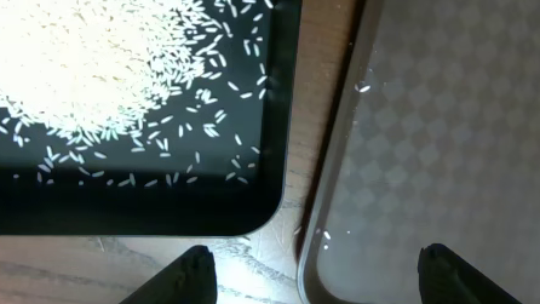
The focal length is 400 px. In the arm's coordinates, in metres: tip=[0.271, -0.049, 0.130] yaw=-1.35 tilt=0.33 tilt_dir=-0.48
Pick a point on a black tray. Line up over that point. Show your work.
Black tray: at (495, 136)
Spot straight below the gripper: (261, 137)
Gap right in the image ≈ 0.153 m
Gap up in the image ≈ -0.006 m
Image right, in the arm's axes = (cos(yaw), sin(yaw)) = (cos(-1.35), sin(-1.35)) = (0.219, -0.976)
Image up, in the arm's axes = (-sin(yaw), cos(yaw)) = (0.976, 0.219)
Move = gap right * image right + gap up * image up = 0.153 * (0.219, -0.976) + (-0.006) * (0.976, 0.219) = (0.028, -0.151) m
Goal = tip + move = (0.271, -0.049) + (0.028, -0.151) = (0.299, -0.200) m
Distance to move = sqrt(0.028^2 + (-0.151)^2) = 0.154 m
Lined up already (within 0.02 m)? 0.154 >= 0.02, so no
